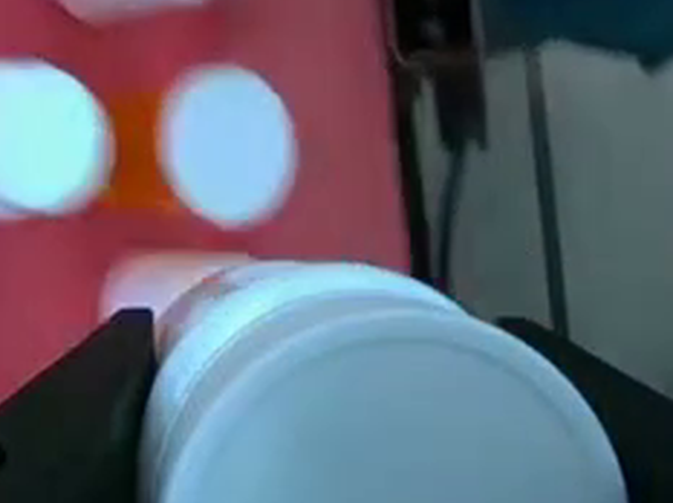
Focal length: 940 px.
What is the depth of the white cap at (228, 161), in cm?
27.8
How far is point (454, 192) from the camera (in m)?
0.427
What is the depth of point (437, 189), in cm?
42.8
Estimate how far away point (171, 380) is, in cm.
8.3
